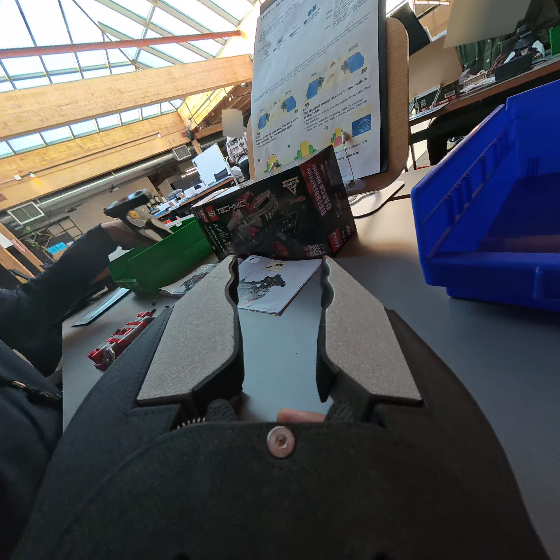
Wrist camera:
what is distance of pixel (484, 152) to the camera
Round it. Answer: 0.24 metres.
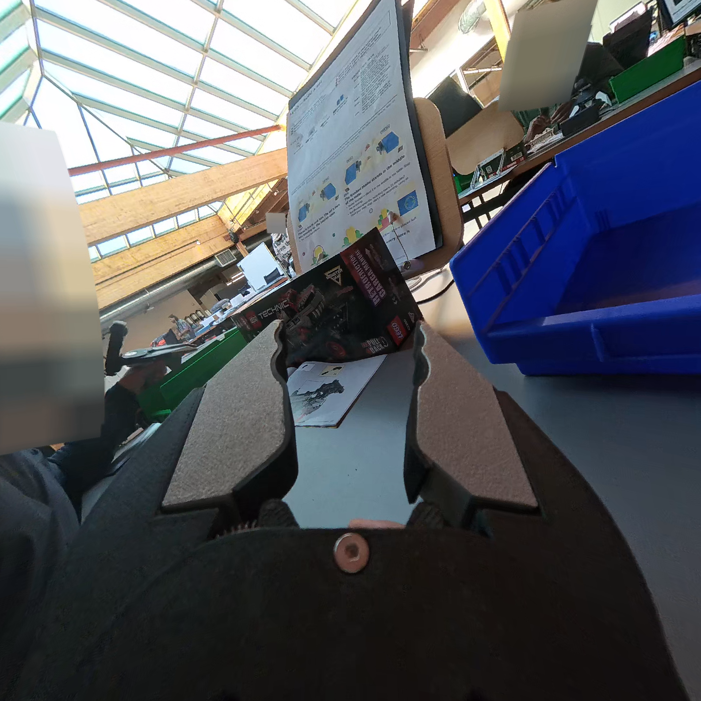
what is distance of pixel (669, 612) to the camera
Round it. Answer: 0.10 metres.
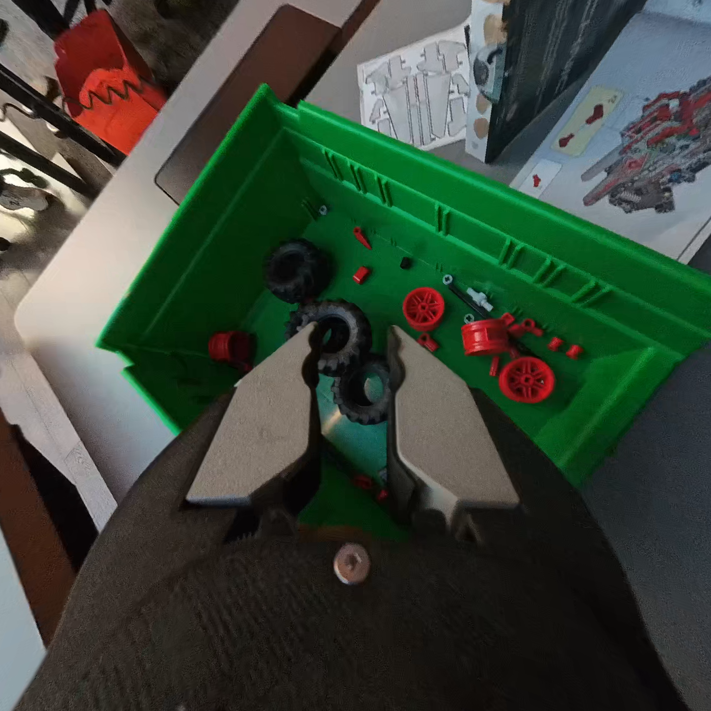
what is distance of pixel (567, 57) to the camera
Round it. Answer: 0.21 metres.
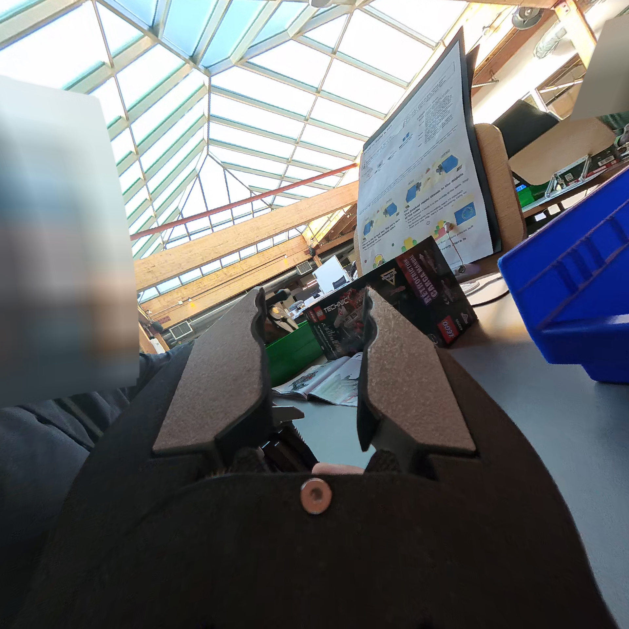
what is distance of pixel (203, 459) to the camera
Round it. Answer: 0.06 metres.
